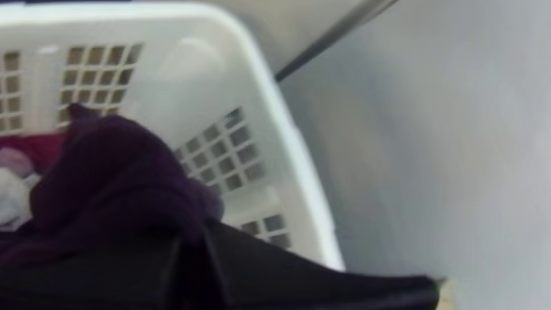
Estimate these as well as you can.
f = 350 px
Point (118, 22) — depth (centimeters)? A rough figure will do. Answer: Approximately 28 centimetres
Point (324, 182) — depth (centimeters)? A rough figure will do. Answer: Approximately 60 centimetres
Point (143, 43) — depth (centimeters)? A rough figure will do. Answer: Approximately 32 centimetres
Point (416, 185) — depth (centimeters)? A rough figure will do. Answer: Approximately 49 centimetres
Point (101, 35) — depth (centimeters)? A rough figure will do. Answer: Approximately 28 centimetres
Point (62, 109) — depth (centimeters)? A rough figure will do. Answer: Approximately 35 centimetres
